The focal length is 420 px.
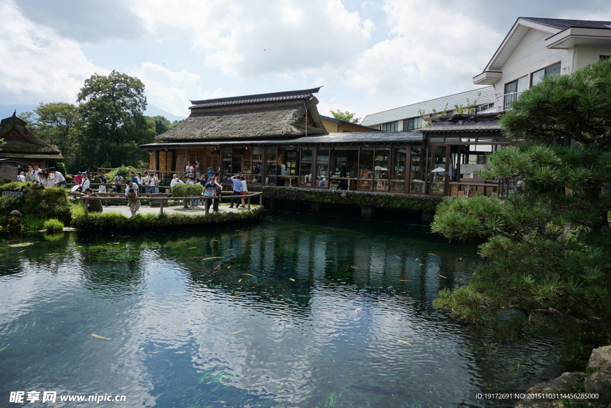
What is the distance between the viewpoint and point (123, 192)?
21.9 meters

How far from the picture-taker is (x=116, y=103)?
134 feet

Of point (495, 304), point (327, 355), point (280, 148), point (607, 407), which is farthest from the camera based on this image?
point (280, 148)

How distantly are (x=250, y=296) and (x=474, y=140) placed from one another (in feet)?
41.1

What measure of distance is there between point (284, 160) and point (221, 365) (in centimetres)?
2024

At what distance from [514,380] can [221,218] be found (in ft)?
43.1

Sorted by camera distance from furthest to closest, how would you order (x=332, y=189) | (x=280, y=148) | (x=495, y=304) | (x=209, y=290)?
(x=280, y=148) > (x=332, y=189) > (x=209, y=290) > (x=495, y=304)

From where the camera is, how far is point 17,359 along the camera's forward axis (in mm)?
5477

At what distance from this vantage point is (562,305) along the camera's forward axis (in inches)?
191

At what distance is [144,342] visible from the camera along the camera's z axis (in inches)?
238

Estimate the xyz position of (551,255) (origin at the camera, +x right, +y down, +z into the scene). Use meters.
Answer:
(2.49, 0.52, 4.23)

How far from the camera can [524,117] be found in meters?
4.67

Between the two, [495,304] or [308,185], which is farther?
[308,185]

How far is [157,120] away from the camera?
7981 centimetres

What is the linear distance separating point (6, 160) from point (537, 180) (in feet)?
63.4

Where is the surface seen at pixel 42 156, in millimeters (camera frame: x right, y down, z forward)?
(-19962, -3572, 31656)

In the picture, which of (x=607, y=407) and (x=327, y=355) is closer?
(x=607, y=407)

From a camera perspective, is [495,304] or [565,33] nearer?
[495,304]

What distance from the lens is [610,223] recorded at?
14.9ft

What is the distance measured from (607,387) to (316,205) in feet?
60.5

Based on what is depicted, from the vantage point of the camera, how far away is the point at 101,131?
40.6 meters

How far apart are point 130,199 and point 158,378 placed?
11.2 meters

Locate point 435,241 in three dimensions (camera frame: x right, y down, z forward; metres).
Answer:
(4.61, 1.31, 14.76)
